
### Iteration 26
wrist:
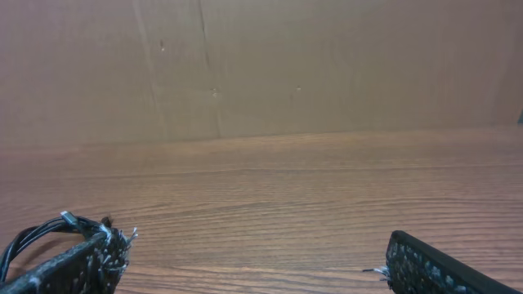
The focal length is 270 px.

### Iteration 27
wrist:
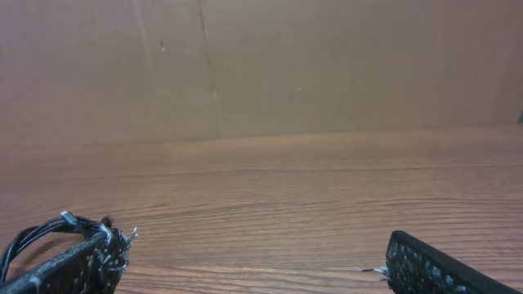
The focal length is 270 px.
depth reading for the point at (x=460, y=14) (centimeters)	48.9
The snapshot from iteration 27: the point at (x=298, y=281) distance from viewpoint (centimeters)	28.2
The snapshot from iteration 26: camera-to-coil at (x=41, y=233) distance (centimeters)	35.0
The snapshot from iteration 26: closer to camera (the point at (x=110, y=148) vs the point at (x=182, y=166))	point at (x=182, y=166)
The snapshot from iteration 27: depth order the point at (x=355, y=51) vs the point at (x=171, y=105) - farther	point at (x=171, y=105)
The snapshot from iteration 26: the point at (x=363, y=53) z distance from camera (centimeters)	53.6
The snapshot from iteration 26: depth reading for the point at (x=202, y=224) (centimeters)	37.9
